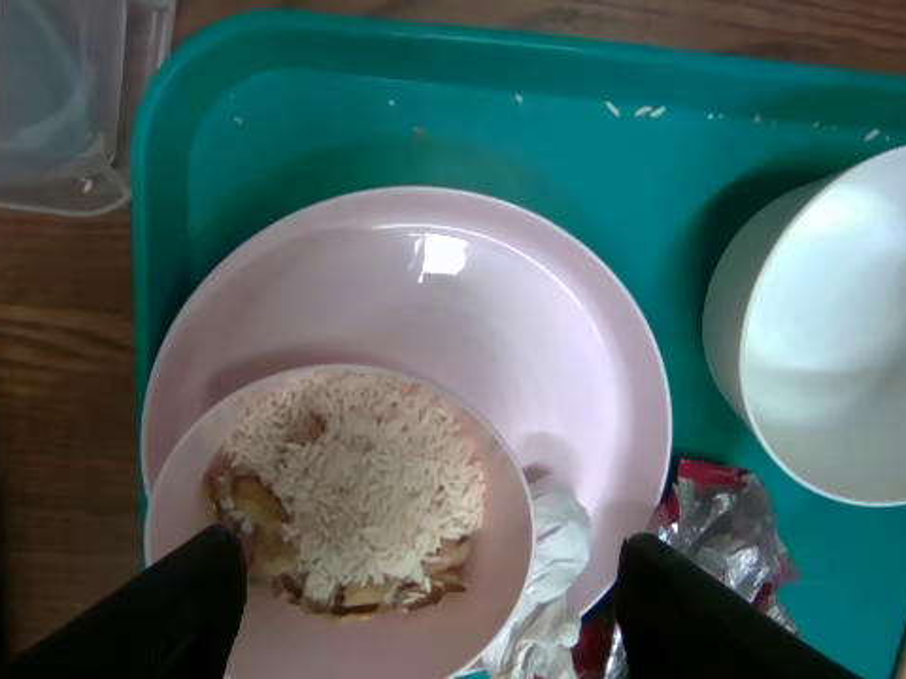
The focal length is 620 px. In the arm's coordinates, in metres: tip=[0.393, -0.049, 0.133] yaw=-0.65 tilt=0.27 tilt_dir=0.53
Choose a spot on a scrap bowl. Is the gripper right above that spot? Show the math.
Scrap bowl: at (348, 502)
Where the gripper would land: (393, 358)
Gap right in the image ≈ -0.017 m
Gap up in the image ≈ -0.046 m
Image right, in the arm's axes = (cos(yaw), sin(yaw)) = (cos(-0.65), sin(-0.65)) = (0.796, -0.605)
Image up, in the arm's axes = (-sin(yaw), cos(yaw)) = (0.605, 0.796)
Move = gap right × image right + gap up × image up = -0.017 × (0.796, -0.605) + (-0.046) × (0.605, 0.796) = (-0.041, -0.026) m
Target = tip + move = (0.393, -0.049) + (-0.041, -0.026) = (0.352, -0.075) m
Distance to move = √((-0.041)² + (-0.026)²) = 0.049 m
Lined up (within 0.02 m)? 0.049 ≥ 0.02, so no
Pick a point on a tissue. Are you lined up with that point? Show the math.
Tissue: at (555, 563)
Where the gripper would land: (393, 358)
Gap right in the image ≈ 0.056 m
Gap up in the image ≈ -0.068 m
Image right, in the arm's axes = (cos(yaw), sin(yaw)) = (cos(-0.65), sin(-0.65)) = (0.796, -0.605)
Image up, in the arm's axes = (-sin(yaw), cos(yaw)) = (0.605, 0.796)
Move = gap right × image right + gap up × image up = 0.056 × (0.796, -0.605) + (-0.068) × (0.605, 0.796) = (0.003, -0.088) m
Target = tip + move = (0.393, -0.049) + (0.003, -0.088) = (0.396, -0.137) m
Distance to move = √(0.003² + (-0.088)²) = 0.088 m
Lined up (within 0.02 m)? 0.088 ≥ 0.02, so no
